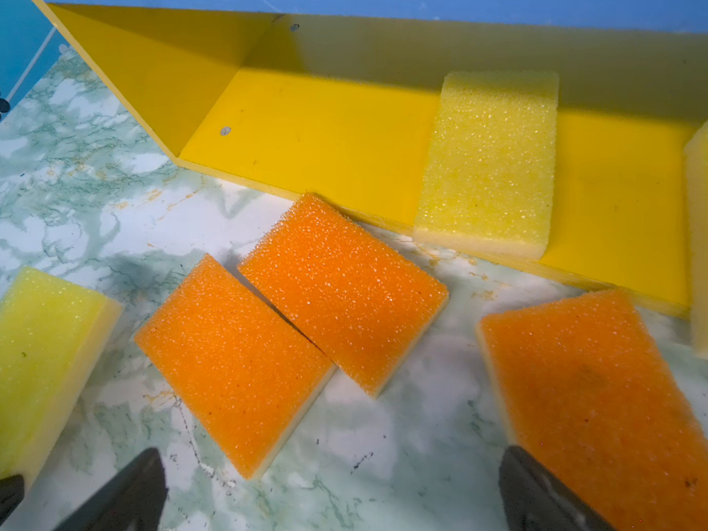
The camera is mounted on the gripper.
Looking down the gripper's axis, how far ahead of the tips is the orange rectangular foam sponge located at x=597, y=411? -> 0.048 m
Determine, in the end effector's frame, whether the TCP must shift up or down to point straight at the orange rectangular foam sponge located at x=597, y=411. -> down
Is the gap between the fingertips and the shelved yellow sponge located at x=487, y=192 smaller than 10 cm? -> no
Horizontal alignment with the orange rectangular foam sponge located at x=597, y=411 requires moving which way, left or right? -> right
